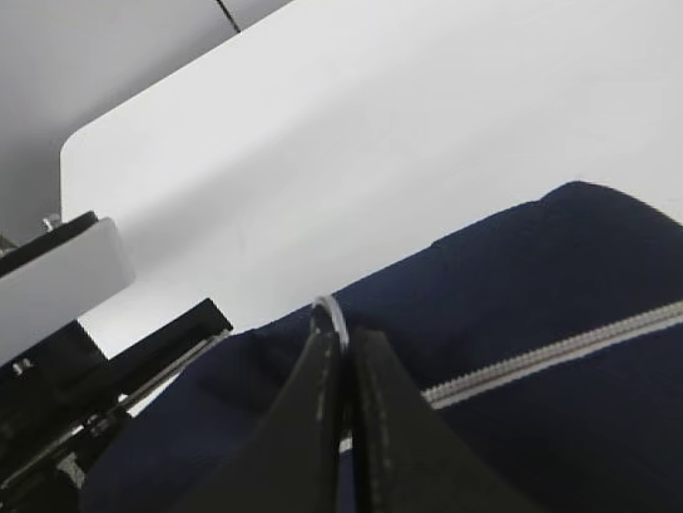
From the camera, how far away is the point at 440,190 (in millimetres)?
480

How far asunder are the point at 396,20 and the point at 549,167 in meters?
0.277

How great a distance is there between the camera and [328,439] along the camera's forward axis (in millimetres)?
83

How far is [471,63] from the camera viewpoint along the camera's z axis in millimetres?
553

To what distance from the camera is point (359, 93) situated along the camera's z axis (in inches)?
23.31

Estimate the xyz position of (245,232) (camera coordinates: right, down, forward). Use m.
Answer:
(-0.085, -0.021, 0.541)

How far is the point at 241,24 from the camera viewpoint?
0.765 meters

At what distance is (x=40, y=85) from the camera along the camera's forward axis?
2.412 feet

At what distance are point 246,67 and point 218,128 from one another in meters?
0.098

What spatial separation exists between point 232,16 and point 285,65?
141mm

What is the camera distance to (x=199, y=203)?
23.19 inches

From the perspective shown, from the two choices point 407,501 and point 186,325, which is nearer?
point 407,501

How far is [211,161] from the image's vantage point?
0.622 meters

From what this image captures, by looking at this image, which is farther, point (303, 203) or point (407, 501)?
point (303, 203)

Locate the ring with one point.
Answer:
(331,312)

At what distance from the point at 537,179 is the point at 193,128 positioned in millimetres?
385

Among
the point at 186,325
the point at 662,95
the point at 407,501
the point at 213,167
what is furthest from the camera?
the point at 213,167

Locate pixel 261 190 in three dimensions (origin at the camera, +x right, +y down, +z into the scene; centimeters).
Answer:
(-7.4, -6.1, 56.5)
